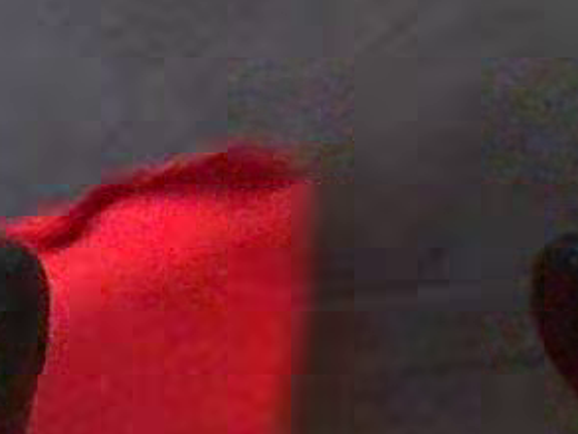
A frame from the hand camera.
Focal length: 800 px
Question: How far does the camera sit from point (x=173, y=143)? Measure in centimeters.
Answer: It's about 18.7 cm away.

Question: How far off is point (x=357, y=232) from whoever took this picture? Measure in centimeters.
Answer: 18.2 cm.

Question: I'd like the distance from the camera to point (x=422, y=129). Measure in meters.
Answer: Estimated at 0.177 m.

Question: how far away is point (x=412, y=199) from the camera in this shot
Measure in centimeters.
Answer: The camera is 17.9 cm from point (x=412, y=199).

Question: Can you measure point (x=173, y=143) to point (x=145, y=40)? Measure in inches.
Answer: Just about 1.1 in.

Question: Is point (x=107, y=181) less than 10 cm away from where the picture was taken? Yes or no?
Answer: No

